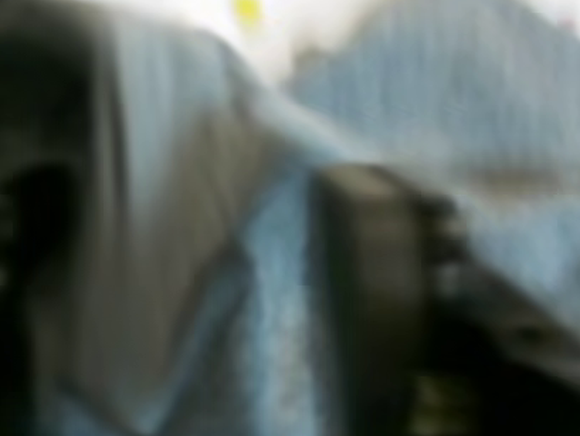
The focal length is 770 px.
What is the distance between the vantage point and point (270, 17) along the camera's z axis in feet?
0.703

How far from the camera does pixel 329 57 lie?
218 millimetres

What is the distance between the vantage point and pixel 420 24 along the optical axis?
0.224 m

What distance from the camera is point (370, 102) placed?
210 mm
